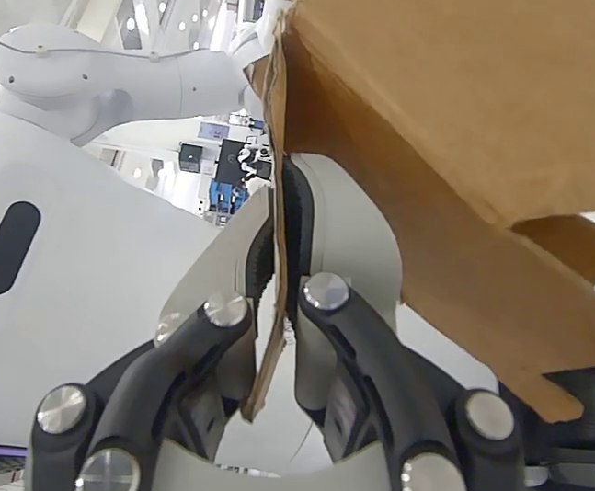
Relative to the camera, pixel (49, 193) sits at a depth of 326 mm.
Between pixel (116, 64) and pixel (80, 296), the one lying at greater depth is pixel (116, 64).
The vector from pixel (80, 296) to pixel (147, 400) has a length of 275 mm.
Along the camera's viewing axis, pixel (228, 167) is 5387 mm out.
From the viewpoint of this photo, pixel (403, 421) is 70 mm away.
